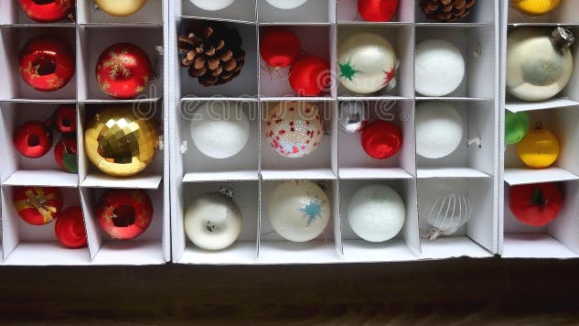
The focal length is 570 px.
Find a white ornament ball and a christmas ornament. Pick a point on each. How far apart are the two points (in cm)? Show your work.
White ornament ball: at (298, 210), depth: about 59.5 cm
Christmas ornament: at (539, 62), depth: about 59.2 cm
Gap across the image: about 29.3 cm
Depth gap = 59.5 - 59.2 = 0.3 cm
Distance = sqrt(gap across the image^2 + depth gap^2) = sqrt(29.3^2 + 0.3^2) = 29.3 cm
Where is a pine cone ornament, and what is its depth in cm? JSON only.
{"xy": [211, 52], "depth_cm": 56.5}
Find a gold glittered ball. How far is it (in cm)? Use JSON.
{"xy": [121, 141], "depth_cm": 57.2}
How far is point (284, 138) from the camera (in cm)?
59.5
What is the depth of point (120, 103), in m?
0.61
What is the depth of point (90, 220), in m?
0.60
